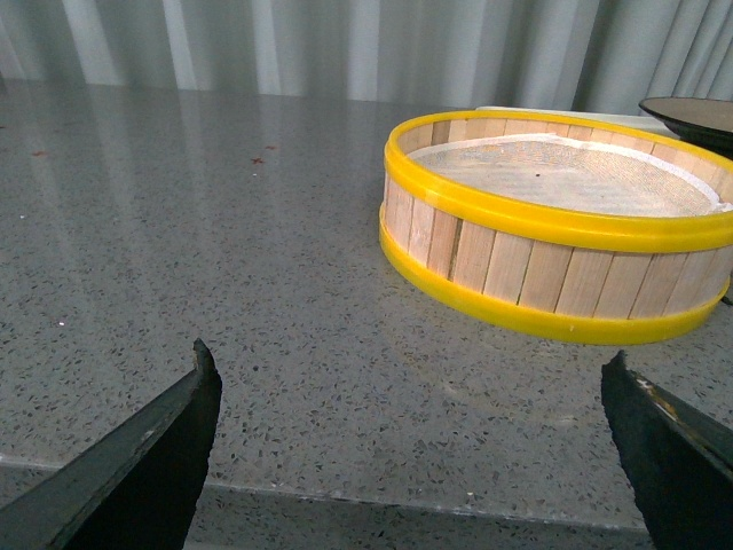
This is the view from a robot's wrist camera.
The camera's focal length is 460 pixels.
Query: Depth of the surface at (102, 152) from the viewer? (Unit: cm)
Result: 46.3
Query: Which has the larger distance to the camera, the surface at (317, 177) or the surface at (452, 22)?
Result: surface at (452, 22)
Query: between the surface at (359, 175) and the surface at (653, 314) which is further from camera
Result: surface at (359, 175)
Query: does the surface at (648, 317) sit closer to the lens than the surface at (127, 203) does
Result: yep
